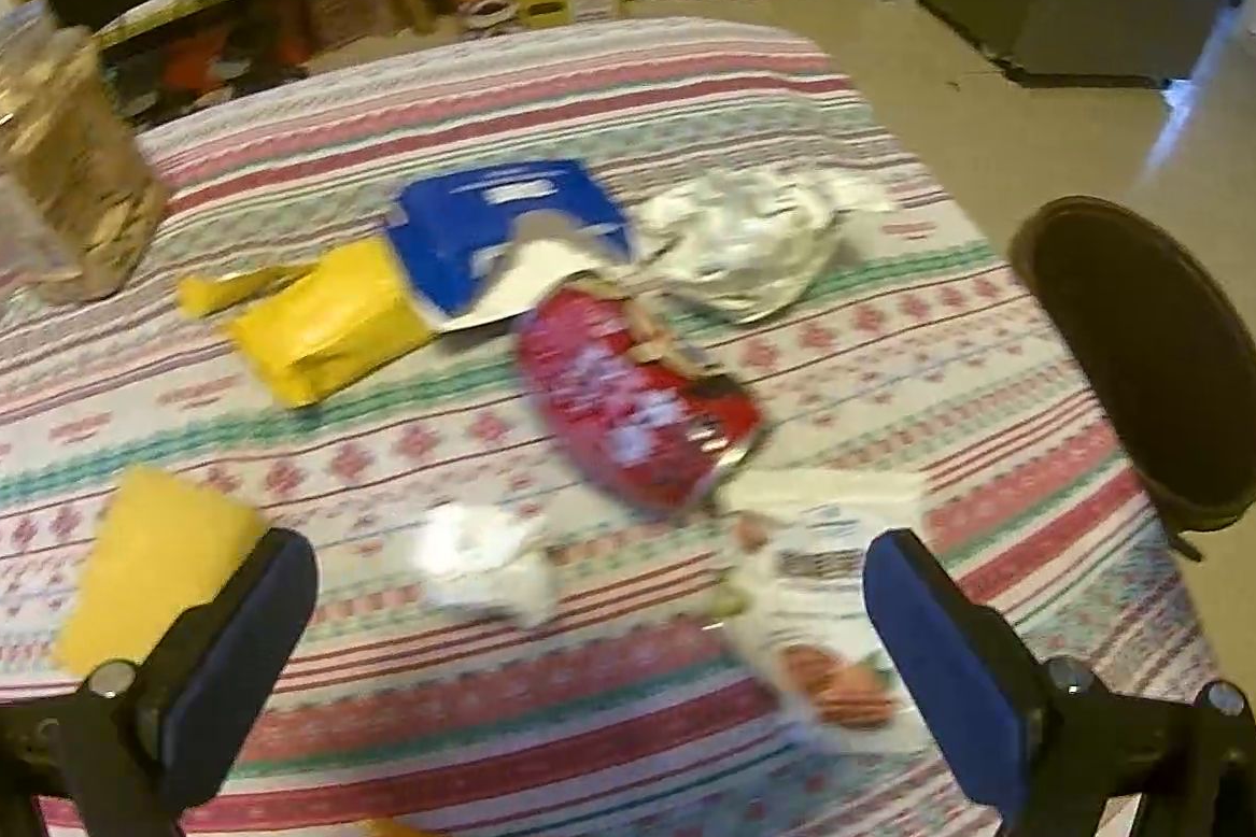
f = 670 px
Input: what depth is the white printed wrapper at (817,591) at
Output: 19.5 cm.
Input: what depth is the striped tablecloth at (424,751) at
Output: 17.7 cm.
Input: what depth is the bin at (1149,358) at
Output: 40.6 cm.
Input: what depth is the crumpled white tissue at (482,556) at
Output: 19.7 cm.
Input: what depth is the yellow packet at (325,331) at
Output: 24.6 cm.
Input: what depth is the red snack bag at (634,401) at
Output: 20.1 cm.
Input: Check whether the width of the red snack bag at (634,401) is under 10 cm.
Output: Yes.
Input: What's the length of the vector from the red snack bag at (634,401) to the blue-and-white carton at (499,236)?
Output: 9.6 cm.
